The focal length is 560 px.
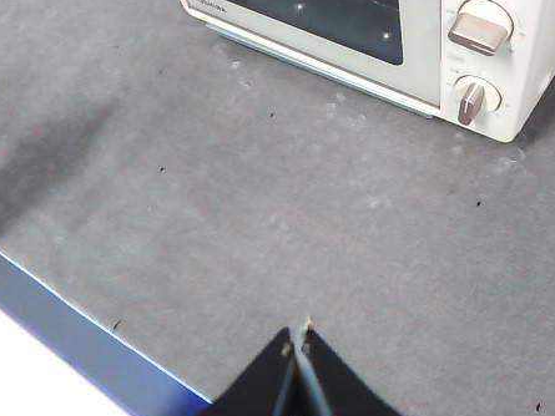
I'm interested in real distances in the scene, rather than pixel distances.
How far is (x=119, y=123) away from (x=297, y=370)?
53.9 cm

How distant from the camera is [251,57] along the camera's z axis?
23.67 inches

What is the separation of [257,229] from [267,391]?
1.363 ft

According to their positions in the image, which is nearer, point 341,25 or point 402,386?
point 402,386

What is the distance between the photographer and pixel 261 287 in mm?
484

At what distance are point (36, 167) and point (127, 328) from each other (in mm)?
221

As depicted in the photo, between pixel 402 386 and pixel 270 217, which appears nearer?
pixel 402 386

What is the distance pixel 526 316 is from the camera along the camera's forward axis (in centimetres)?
41.9

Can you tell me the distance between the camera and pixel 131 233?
21.31 inches

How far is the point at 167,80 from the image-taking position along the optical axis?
2.022ft

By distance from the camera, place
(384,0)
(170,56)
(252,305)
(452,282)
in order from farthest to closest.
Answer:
(170,56)
(252,305)
(452,282)
(384,0)

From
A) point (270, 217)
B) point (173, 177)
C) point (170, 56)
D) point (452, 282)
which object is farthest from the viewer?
point (170, 56)

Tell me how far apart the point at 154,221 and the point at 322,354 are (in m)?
0.449

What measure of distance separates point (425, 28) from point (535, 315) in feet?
0.749

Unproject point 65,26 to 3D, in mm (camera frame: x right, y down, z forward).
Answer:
(-252, -215, 692)

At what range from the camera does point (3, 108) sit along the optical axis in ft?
2.155

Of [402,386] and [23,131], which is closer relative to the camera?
[402,386]

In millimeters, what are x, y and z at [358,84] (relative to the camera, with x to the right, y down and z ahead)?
(74, -113, 518)

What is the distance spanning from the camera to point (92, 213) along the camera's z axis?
0.563 m

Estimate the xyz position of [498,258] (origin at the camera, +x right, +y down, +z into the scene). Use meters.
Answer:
(0.177, 0.040, 0.444)

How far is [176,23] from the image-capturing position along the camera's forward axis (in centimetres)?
65.1

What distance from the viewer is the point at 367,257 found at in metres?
0.472

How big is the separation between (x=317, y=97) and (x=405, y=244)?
179 mm
